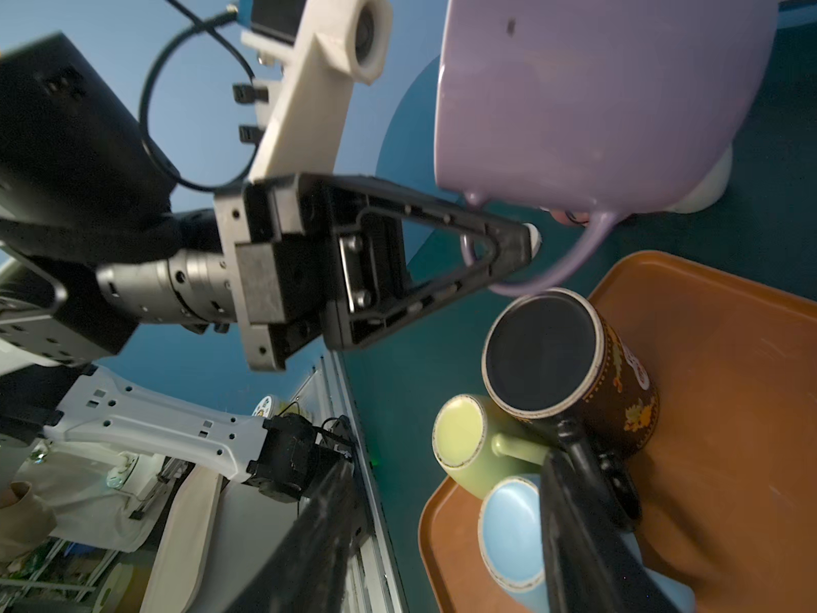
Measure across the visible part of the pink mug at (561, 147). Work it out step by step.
Real size ≈ 9.3 cm
Edges: (434, 147), (726, 147)
Size in the image = 726 - 434 = 292 px
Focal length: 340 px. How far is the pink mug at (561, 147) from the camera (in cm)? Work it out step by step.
Depth = focal length · real size / size in the image = 340 · 9.3 / 292 = 10.8 cm
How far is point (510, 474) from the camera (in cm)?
27.3
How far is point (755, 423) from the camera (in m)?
0.246
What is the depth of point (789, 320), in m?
0.262
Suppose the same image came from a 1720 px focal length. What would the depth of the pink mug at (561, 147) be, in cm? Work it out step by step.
Depth = focal length · real size / size in the image = 1720 · 9.3 / 292 = 54.8 cm
